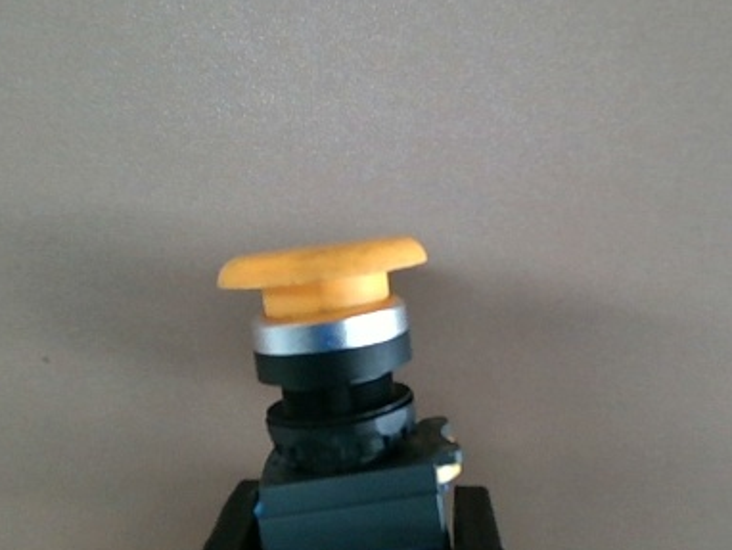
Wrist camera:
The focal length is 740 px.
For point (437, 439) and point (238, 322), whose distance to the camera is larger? Probably point (238, 322).
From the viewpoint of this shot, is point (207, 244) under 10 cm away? no
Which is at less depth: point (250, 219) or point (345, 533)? Looks like point (345, 533).
